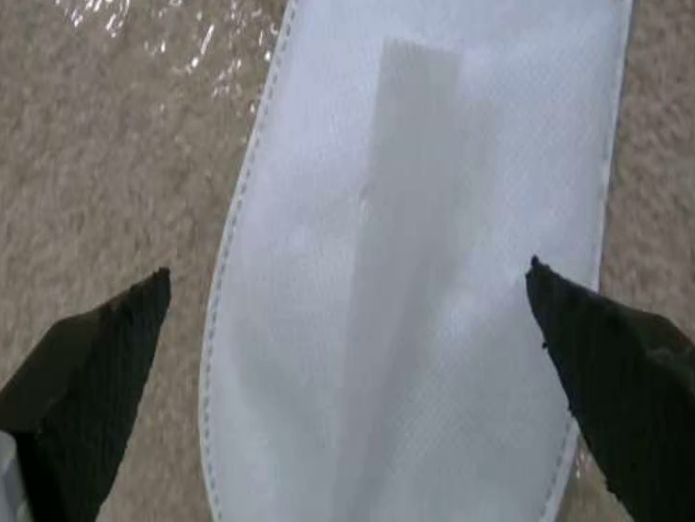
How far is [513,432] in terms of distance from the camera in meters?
0.129

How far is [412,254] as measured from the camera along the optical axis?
0.131 metres

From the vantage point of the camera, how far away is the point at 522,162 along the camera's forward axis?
134mm

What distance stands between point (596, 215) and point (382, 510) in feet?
0.282

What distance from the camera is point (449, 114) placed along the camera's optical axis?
0.135 metres

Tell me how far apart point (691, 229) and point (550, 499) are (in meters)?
0.066

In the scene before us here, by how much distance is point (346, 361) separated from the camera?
131 millimetres

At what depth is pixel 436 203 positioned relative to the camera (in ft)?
0.438

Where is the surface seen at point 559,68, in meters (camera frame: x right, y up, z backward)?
(0.058, 0.040, -0.133)

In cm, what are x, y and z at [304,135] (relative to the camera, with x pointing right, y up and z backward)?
(-1.3, 2.7, -13.4)

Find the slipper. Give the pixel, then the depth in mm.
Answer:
(418, 326), 130 mm

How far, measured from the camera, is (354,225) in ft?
0.434

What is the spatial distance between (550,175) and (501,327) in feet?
0.113

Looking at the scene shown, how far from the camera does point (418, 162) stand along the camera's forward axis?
0.134 meters

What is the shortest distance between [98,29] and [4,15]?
3.3cm
